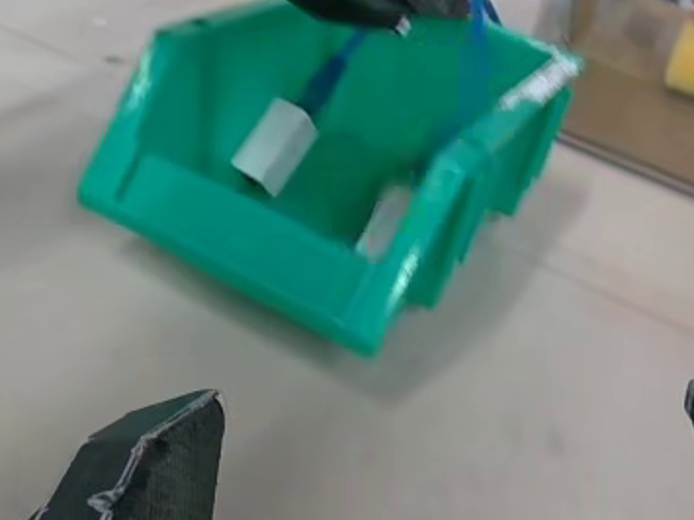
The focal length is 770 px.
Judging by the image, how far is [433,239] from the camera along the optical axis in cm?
22.2

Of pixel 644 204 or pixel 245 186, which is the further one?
pixel 644 204

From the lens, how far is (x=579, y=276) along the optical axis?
1.105ft

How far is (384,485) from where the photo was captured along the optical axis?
0.711ft

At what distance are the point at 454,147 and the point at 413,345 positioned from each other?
0.259 feet

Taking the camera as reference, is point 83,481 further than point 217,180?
No

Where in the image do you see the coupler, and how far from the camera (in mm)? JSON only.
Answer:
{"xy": [284, 147], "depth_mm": 300}

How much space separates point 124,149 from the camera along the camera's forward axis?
9.74 inches

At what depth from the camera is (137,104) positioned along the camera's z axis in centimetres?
24.6

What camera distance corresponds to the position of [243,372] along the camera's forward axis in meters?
0.246

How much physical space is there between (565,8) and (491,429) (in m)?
0.259

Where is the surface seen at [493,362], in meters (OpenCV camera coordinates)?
(0.053, 0.037, 0.273)

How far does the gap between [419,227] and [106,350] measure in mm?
106

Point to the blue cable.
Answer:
(335,63)

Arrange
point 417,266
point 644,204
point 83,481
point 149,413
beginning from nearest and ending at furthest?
1. point 83,481
2. point 149,413
3. point 417,266
4. point 644,204

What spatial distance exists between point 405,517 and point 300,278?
0.266 ft

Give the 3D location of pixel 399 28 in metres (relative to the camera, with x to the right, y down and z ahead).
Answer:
(0.015, -0.066, 0.227)

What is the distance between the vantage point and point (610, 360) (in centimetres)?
28.7

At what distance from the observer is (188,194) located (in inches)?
10.14
